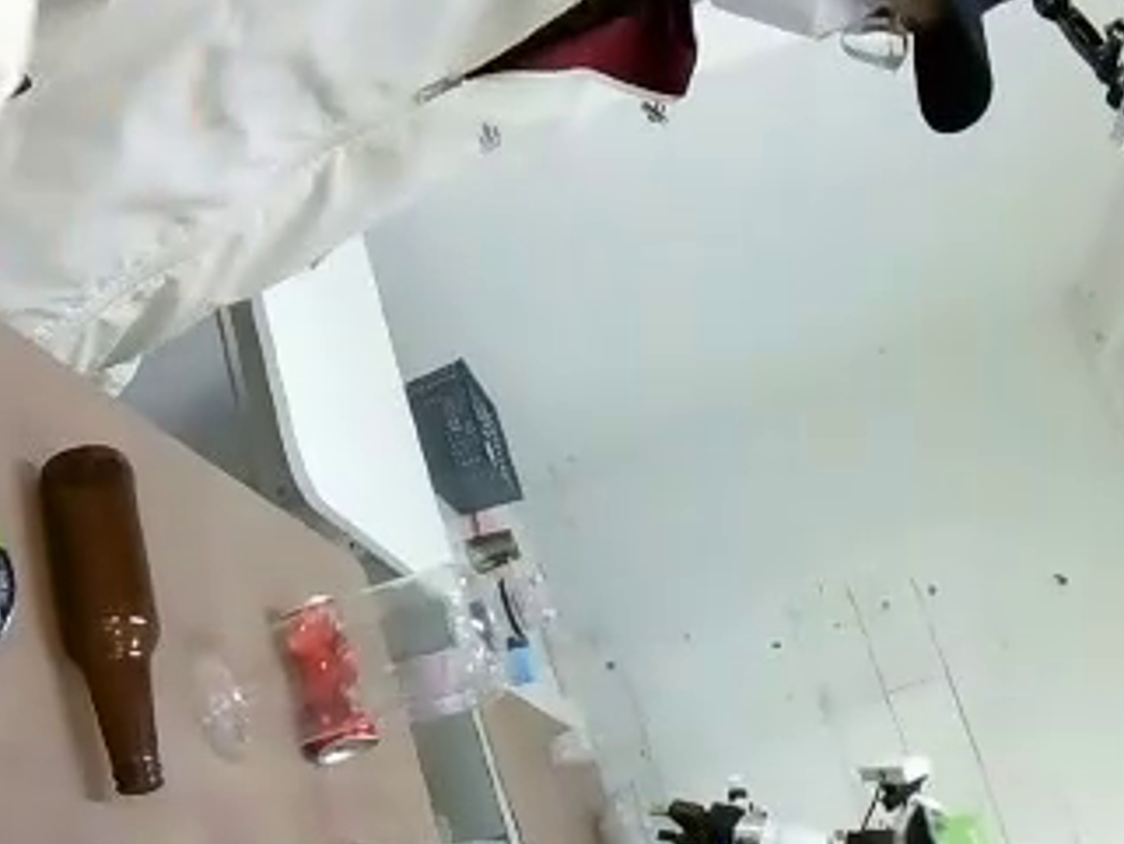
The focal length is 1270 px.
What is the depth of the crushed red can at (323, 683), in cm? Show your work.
Physical size ≈ 12.5 cm
Edge pixels: (303, 606), (344, 759)
Apparent size = sqrt((344 - 303)^2 + (759 - 606)^2) = 158 px
Depth = focal length * physical size / apparent size = 1270 * 12.5 / 158 = 100.5 cm
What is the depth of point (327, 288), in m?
1.623
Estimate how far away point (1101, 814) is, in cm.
326.5
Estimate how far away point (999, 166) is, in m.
2.980
